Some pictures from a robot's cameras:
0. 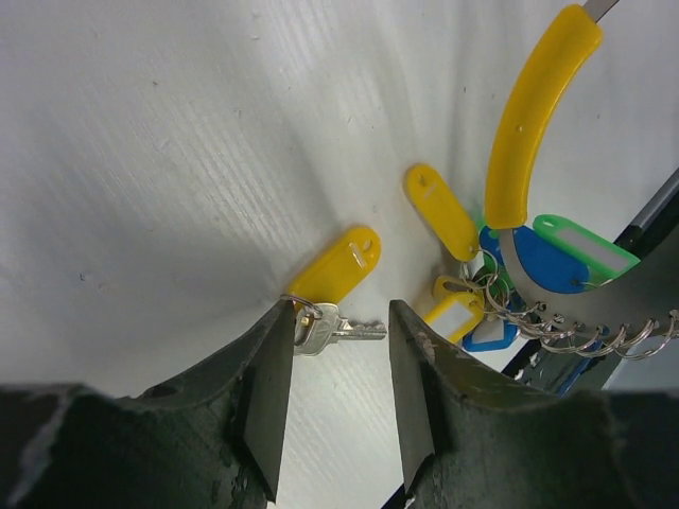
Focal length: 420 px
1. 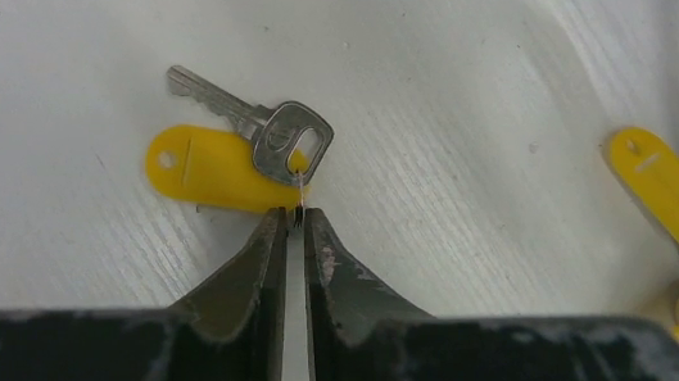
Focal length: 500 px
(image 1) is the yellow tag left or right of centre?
left

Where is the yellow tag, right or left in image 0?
right

